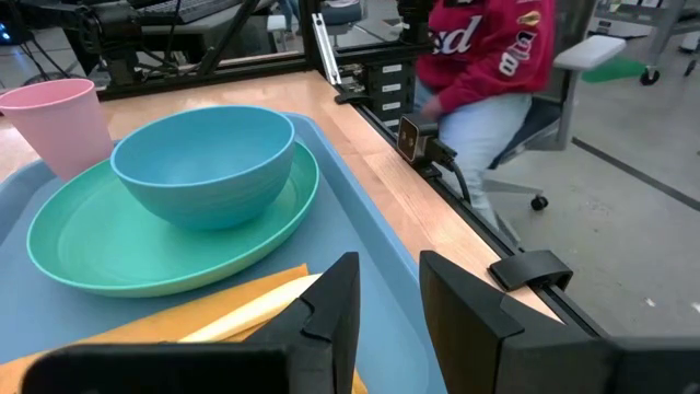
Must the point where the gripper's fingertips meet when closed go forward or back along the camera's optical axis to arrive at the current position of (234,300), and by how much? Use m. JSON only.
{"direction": "forward", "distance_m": 0.145}

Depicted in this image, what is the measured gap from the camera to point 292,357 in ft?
0.122

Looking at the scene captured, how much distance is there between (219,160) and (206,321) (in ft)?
0.601

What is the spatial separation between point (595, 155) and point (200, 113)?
196.5 centimetres

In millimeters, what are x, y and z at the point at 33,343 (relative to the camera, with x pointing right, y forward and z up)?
(-217, 239, -97)

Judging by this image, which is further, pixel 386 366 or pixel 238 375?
pixel 386 366

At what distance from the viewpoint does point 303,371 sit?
0.041 metres

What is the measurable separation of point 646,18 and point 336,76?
2.810 metres

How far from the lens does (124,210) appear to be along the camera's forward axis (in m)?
0.338

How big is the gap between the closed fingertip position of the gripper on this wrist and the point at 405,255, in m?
0.154

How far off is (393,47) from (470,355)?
2.615 ft

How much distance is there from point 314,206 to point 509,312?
297 mm

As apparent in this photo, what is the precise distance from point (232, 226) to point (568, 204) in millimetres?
1518

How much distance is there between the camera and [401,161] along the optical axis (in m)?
0.423

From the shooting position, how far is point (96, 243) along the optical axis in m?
0.322

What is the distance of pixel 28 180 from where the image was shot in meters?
0.399

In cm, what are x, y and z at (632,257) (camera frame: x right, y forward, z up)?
(95.6, 119.9, -19.5)

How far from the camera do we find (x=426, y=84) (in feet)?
2.837

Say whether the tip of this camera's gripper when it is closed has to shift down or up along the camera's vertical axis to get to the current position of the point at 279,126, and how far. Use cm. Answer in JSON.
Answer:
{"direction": "up", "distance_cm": 9.0}

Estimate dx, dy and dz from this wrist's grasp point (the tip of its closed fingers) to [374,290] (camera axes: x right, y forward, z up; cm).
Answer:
(0.6, 15.9, -4.9)

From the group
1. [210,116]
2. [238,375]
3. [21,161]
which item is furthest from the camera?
[21,161]

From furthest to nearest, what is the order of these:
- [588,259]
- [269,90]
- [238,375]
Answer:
1. [588,259]
2. [269,90]
3. [238,375]

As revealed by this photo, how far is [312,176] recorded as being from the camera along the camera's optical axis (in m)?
0.350

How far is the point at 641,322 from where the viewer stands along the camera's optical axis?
100.0cm

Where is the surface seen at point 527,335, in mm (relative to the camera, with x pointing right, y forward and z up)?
(29, 58, -22)

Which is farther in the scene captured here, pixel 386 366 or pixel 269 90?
pixel 269 90

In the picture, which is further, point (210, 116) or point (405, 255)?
point (210, 116)
